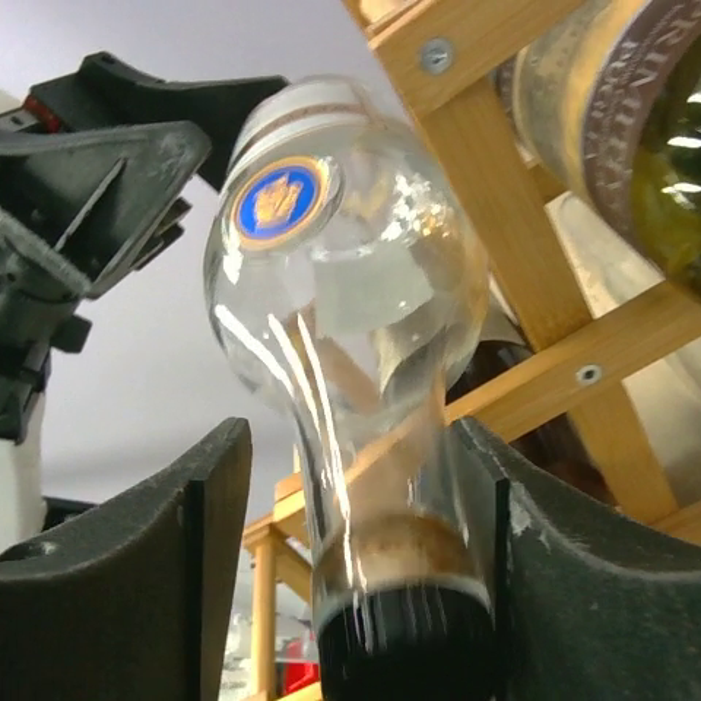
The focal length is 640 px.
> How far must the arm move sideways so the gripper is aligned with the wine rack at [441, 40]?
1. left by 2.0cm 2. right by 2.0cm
2
